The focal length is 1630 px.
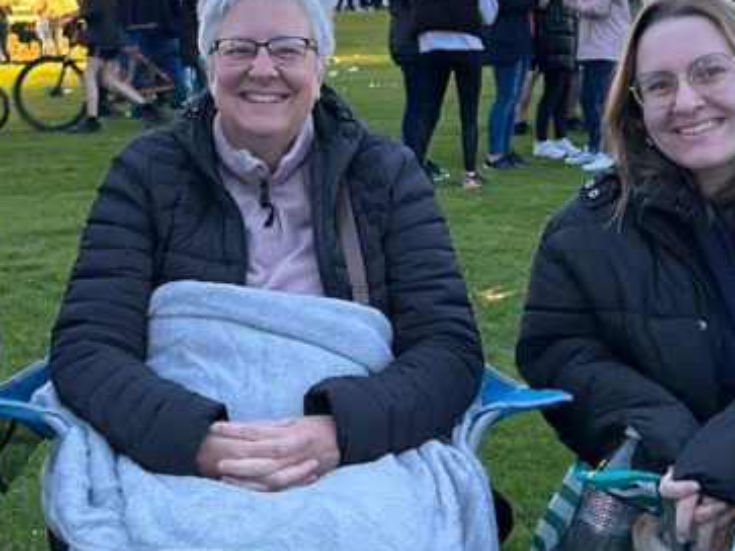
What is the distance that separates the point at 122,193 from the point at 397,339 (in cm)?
59

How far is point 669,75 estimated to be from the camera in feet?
10.0

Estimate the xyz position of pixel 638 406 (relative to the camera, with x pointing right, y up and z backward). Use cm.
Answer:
(48, -23, -289)

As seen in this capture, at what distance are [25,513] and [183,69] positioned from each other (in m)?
12.4

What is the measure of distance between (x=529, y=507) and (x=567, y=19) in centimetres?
875

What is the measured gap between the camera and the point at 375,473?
8.82ft

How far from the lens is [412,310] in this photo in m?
3.03

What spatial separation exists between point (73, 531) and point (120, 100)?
14488 millimetres

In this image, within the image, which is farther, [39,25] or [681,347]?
[39,25]

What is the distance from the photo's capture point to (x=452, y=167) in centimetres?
1193

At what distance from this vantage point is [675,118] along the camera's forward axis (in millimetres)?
3050

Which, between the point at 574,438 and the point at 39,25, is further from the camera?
the point at 39,25

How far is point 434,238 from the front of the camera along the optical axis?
3117 millimetres

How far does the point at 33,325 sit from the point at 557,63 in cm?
688

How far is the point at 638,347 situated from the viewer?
9.96ft

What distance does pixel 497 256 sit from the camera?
8.27 m

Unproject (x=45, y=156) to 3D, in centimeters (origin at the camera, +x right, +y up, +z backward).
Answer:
(-272, 100, -1369)

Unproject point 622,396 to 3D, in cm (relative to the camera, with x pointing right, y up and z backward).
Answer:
(45, -22, -292)

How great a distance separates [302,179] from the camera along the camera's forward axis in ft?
10.2

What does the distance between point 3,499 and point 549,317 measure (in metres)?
2.33

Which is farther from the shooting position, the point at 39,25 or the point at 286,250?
the point at 39,25
